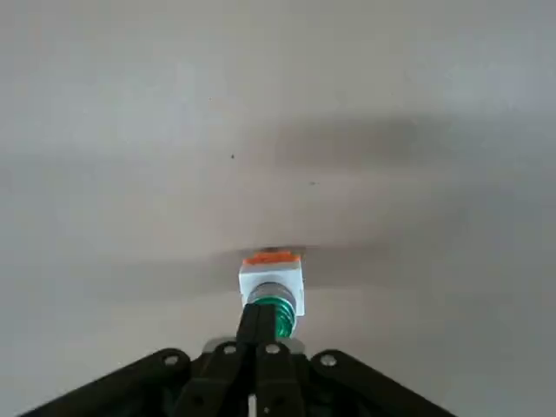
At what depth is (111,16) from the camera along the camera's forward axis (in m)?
0.204

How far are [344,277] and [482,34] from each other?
17.8 cm

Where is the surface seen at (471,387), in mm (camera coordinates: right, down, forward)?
(150, 136, 262)

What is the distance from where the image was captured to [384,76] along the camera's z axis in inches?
8.27

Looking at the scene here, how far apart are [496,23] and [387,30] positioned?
2.57 inches

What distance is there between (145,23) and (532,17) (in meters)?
0.234

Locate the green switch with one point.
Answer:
(274, 301)

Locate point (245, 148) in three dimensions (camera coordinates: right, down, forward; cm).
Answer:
(-2.2, -4.2, 22.2)

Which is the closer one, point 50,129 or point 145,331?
point 50,129

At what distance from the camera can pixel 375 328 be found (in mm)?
251

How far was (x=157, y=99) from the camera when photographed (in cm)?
21.6

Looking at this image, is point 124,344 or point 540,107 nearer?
point 540,107

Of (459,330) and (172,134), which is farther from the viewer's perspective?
(459,330)

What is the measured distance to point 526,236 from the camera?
23.3 cm

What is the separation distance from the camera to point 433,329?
25.1 cm

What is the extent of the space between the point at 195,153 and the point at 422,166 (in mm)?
151

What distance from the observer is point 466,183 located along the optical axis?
0.225 metres

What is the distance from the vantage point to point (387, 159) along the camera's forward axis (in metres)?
0.222
